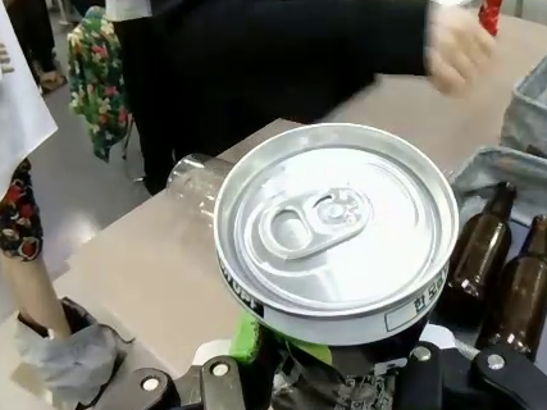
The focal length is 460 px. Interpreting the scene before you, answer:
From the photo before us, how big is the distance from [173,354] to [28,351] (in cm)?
97.7

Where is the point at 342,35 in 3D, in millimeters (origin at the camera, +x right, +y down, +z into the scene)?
(70, -176, 456)

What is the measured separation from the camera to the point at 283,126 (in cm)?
73.0

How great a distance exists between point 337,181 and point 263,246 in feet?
0.078

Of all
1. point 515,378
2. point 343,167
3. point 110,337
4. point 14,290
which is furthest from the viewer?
point 110,337

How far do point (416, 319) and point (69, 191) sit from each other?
2193 mm

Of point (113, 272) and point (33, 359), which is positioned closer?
point (113, 272)

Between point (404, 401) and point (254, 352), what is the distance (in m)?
0.043

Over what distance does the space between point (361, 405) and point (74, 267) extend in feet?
1.586

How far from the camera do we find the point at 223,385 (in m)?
0.104

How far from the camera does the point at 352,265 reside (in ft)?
0.324

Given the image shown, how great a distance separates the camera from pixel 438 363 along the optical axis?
0.335ft

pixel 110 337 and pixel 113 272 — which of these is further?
pixel 110 337

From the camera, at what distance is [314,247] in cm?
10.2

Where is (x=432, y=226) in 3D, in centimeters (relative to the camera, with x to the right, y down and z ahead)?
(3.6, 0.5, 10.1)

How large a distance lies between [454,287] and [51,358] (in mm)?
1151

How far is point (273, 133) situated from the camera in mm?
709

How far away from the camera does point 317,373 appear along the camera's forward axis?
0.397 ft

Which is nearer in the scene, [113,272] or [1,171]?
[113,272]

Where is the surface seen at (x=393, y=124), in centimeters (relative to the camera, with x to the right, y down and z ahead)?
(18.6, -12.4, 69.7)

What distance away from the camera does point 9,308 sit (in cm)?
155.7

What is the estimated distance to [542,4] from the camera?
1.611 metres

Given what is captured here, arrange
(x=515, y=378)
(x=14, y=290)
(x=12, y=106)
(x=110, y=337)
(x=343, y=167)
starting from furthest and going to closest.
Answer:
(x=110, y=337) > (x=14, y=290) > (x=12, y=106) > (x=343, y=167) > (x=515, y=378)
